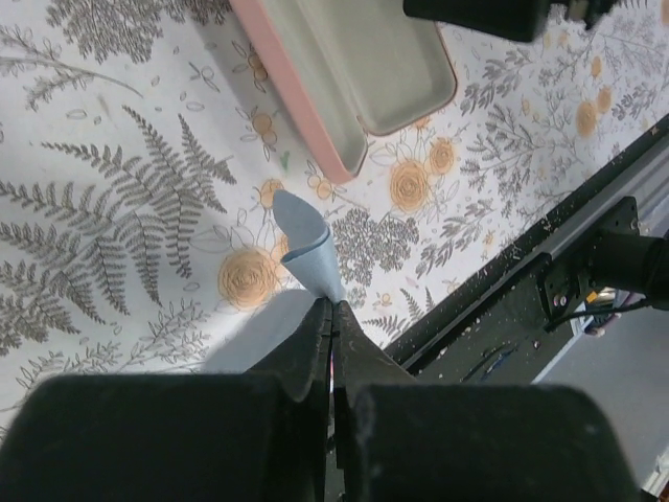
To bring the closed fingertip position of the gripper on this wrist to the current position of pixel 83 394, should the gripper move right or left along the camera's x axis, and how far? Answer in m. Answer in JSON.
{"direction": "left", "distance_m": 0.018}

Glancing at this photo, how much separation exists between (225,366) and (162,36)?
0.651 feet

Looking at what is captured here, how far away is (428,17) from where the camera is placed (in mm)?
216

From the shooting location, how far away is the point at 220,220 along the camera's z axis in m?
0.250

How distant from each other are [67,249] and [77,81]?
8.6cm

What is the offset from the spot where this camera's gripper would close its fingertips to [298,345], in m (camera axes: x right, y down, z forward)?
(-0.007, 0.002, -0.052)

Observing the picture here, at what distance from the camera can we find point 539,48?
38.4cm

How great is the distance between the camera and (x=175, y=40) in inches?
8.80

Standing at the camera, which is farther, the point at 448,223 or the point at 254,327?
the point at 448,223

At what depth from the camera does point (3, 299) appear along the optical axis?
7.86 inches

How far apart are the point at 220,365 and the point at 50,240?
12.0cm

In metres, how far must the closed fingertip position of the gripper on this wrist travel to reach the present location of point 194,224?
0.130

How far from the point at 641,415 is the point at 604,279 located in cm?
32.9

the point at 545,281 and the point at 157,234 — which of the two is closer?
the point at 157,234

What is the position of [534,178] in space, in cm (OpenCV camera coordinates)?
(19.9, -7.7, 40.7)

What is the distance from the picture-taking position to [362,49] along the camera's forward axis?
0.934 feet

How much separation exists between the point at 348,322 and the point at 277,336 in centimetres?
17.6

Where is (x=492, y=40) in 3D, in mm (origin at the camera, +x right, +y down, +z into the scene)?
(136, -186, 350)

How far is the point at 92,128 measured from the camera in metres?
0.209

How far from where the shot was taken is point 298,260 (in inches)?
5.90

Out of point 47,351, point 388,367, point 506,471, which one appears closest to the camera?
point 506,471

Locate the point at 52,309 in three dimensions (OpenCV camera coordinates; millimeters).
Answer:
(-148, 28, 211)

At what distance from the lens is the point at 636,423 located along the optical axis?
618 millimetres

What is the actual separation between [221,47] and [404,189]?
0.537ft

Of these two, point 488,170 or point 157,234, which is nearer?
point 157,234

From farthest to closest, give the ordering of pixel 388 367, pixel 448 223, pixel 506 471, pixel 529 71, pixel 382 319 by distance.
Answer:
pixel 529 71 > pixel 448 223 > pixel 382 319 > pixel 388 367 > pixel 506 471

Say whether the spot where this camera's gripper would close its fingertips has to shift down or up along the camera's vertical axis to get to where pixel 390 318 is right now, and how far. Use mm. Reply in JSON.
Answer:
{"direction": "down", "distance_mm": 32}
